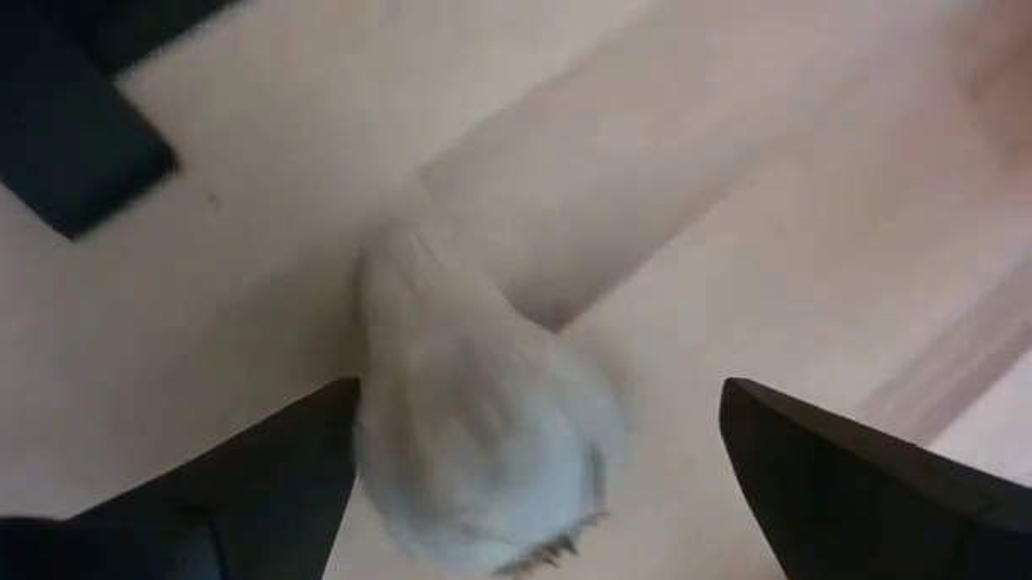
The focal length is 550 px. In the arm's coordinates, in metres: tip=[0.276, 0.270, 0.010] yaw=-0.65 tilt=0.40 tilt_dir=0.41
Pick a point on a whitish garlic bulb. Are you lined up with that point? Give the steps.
Whitish garlic bulb: pixel (480, 424)
Spot straight below the gripper: (545, 404)
Error right in the picture ≈ -0.016 m
Error up in the picture ≈ -0.001 m
Picture right, in the arm's axes = (cos(yaw), sin(yaw)) = (cos(-0.65), sin(-0.65)) = (0.796, -0.605)
Picture up, in the arm's axes = (-sin(yaw), cos(yaw)) = (0.605, 0.796)
Move = error right * picture right + error up * picture up = -0.016 * (0.796, -0.605) + (-0.001) * (0.605, 0.796) = (-0.013, 0.009) m
New position = tip + move = (0.276, 0.270) + (-0.013, 0.009) = (0.263, 0.279) m
Length of the move = sqrt((-0.013)^2 + 0.009^2) = 0.016 m
Lined up (within 0.02 m)? 0.016 < 0.02, so yes
